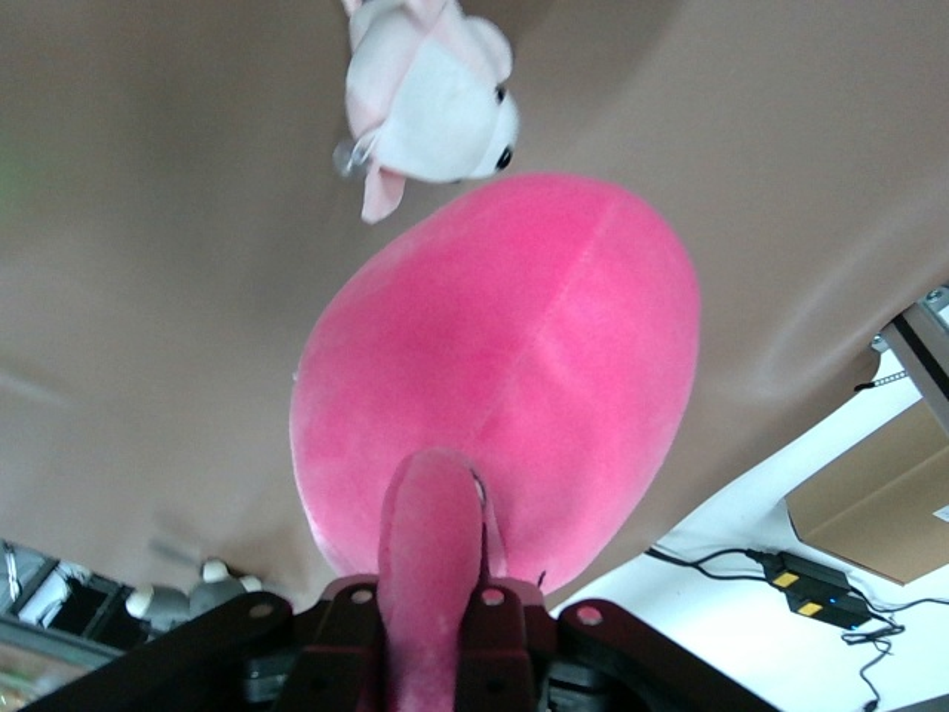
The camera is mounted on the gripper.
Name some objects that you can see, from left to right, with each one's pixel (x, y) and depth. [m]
white plush toy: [426, 97]; 0.340 m
cardboard box: [881, 506]; 0.664 m

